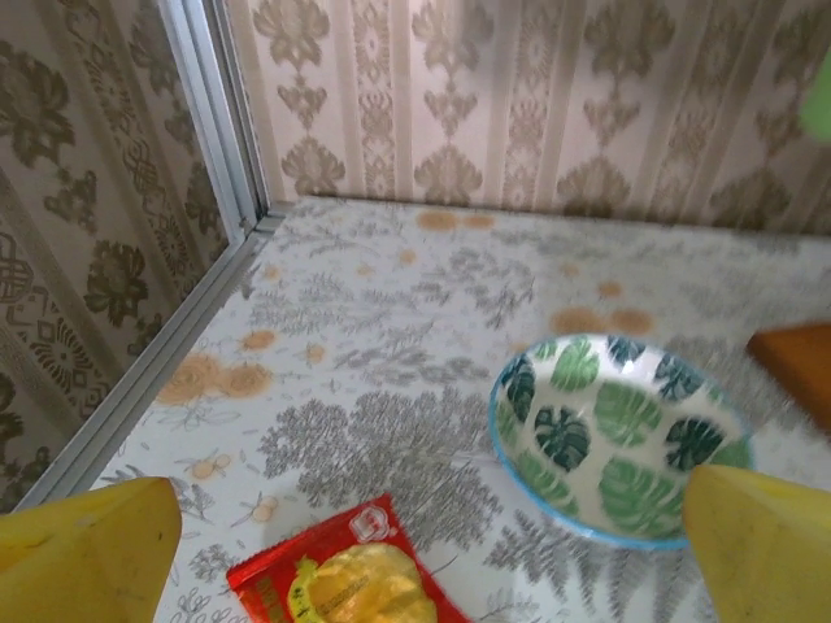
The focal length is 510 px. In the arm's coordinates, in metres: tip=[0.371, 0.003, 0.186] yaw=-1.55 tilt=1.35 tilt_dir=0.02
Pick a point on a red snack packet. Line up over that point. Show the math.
Red snack packet: at (344, 584)
Going straight down, the gripper lands: below the picture
Offset right in the picture ≈ -0.036 m
Offset up in the picture ≈ 0.048 m
Picture right, in the arm's axes = (cos(yaw), sin(yaw)) = (cos(-1.55), sin(-1.55)) = (0.021, -1.000)
Picture up, in the arm's axes = (-sin(yaw), cos(yaw)) = (1.000, 0.021)
Move = offset right × picture right + offset up × picture up = -0.036 × (0.021, -1.000) + 0.048 × (1.000, 0.021) = (0.047, 0.037) m
Goal = tip + move = (0.371, 0.003) + (0.047, 0.037) = (0.418, 0.040) m
Distance to move = √(0.047² + 0.037²) = 0.060 m
Lined up already (within 0.02 m)? 0.060 ≥ 0.02, so no
